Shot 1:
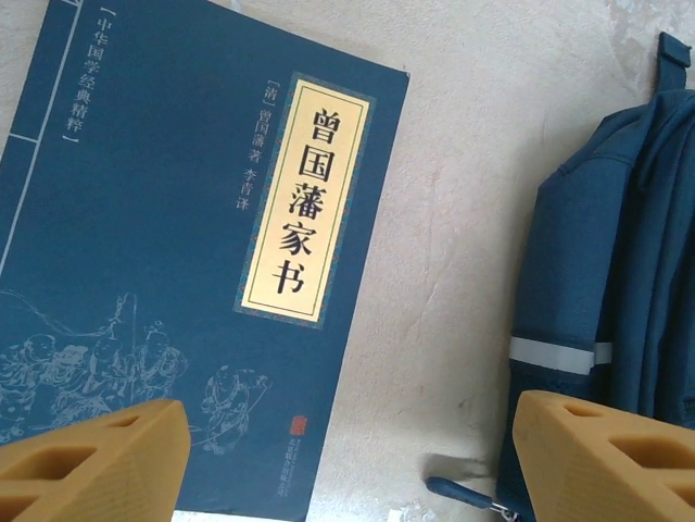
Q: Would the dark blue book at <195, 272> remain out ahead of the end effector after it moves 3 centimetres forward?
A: yes
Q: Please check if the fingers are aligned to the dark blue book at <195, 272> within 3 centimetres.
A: no
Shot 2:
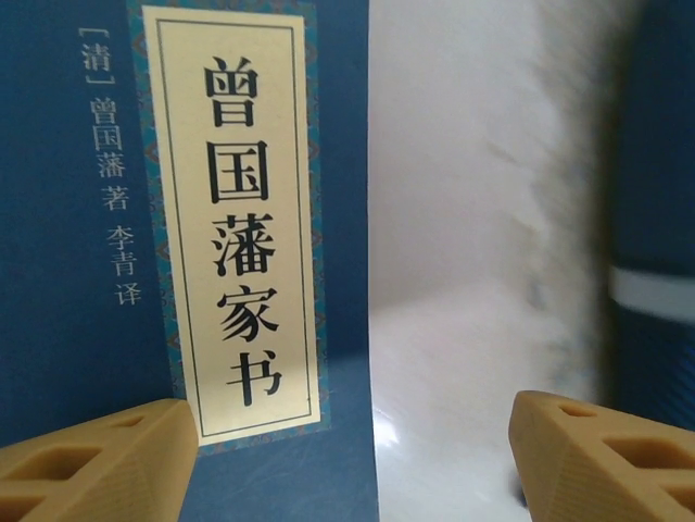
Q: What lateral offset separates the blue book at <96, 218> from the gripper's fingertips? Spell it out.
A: left: five centimetres
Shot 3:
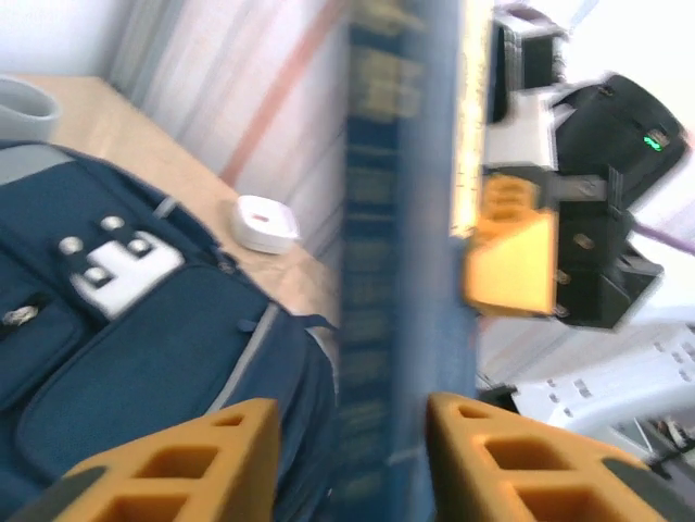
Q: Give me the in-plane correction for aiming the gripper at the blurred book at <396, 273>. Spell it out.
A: right: one centimetre / up: three centimetres
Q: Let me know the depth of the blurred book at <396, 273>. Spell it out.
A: eight centimetres
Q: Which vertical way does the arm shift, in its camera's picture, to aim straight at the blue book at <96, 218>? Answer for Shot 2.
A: up
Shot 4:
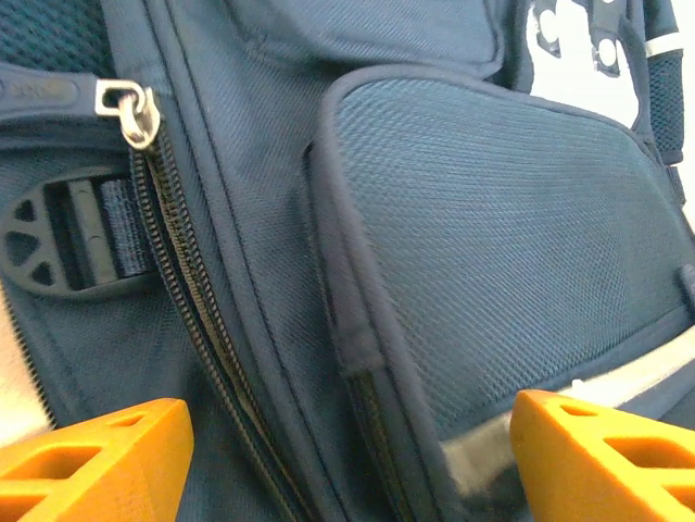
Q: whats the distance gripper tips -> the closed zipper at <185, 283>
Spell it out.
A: five centimetres
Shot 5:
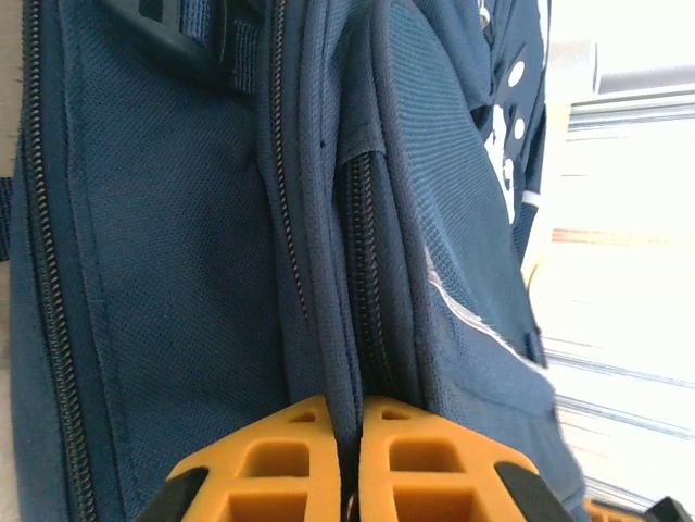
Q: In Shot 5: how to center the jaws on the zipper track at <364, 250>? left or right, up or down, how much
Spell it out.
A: right: zero centimetres / up: four centimetres
